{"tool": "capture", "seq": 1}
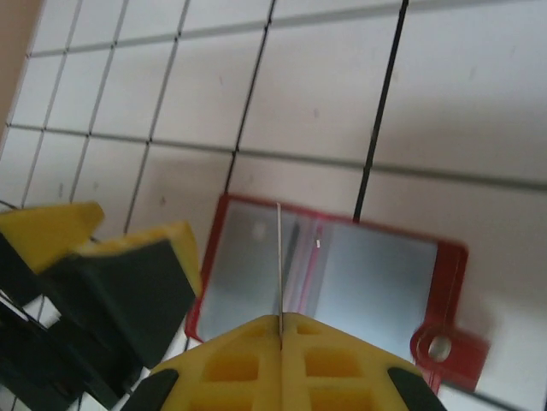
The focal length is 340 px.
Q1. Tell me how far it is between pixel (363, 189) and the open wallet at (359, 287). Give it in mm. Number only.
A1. 56

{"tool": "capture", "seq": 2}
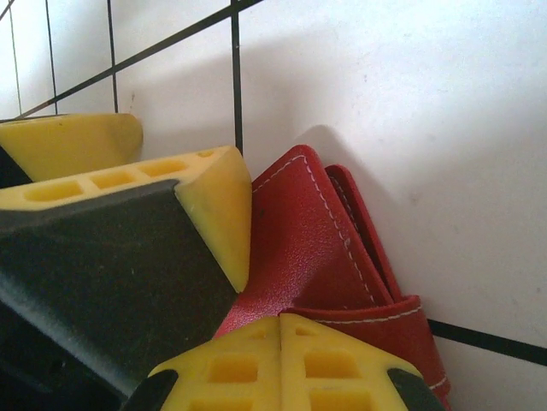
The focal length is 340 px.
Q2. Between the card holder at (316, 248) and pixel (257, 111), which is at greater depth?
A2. pixel (257, 111)

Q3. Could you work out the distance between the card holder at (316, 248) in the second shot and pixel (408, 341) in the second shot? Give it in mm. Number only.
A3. 33

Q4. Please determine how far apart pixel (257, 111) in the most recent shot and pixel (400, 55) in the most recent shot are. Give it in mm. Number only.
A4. 51

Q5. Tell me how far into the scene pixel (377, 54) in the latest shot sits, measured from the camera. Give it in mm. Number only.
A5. 89

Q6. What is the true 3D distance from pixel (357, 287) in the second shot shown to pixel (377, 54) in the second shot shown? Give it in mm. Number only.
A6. 62

